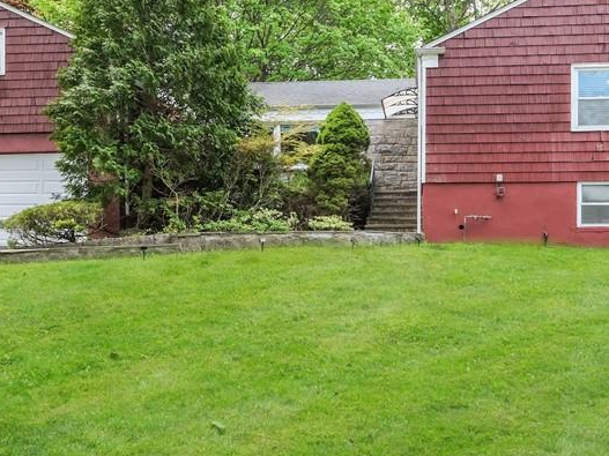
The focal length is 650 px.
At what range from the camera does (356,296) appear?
6.97m

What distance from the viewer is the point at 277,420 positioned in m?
4.40

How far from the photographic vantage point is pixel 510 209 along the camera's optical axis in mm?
10746

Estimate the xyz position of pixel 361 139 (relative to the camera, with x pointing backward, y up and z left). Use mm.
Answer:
(-12409, 1723, -1110)

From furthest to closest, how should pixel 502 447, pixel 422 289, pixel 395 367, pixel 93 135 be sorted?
pixel 93 135 > pixel 422 289 > pixel 395 367 > pixel 502 447

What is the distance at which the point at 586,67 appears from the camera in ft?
34.0

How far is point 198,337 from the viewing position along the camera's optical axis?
596cm

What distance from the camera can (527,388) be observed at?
15.6ft

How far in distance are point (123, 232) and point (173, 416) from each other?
7080 mm

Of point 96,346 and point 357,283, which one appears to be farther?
point 357,283

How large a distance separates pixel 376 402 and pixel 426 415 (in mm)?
380

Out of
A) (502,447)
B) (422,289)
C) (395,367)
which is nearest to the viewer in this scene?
(502,447)

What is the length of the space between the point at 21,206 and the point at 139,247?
5.64 metres

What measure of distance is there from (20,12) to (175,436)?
12023 millimetres

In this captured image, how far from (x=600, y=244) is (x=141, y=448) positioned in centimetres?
872

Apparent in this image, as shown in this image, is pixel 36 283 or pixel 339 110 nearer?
pixel 36 283

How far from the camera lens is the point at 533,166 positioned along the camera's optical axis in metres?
10.6

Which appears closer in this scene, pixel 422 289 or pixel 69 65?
pixel 422 289

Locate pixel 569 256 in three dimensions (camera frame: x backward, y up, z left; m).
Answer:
(-9.09, -0.41, -3.79)

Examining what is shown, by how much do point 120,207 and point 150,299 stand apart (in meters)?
5.08

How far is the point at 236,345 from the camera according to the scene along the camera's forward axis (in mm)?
5730

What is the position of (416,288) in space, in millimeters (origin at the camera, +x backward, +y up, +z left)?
(-7253, -658, -1261)

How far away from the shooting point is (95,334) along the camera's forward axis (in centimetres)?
609
